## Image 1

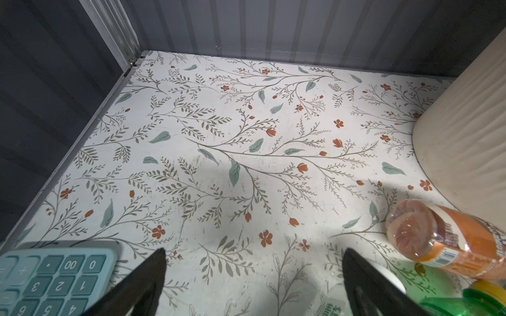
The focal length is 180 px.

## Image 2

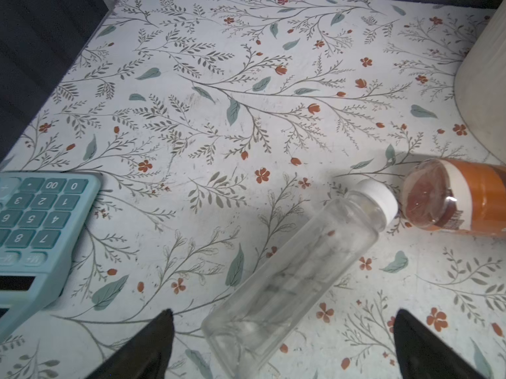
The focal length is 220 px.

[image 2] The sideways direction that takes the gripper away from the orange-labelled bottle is left.
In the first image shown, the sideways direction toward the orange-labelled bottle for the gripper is right.
